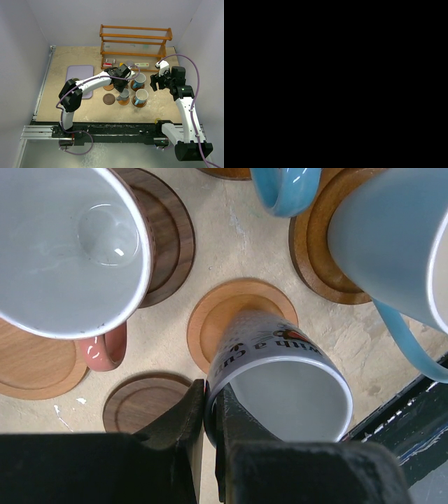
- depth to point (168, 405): 23 cm.
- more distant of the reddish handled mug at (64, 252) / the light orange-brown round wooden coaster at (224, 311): The light orange-brown round wooden coaster.
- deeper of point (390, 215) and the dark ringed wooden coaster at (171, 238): The dark ringed wooden coaster at (171, 238).
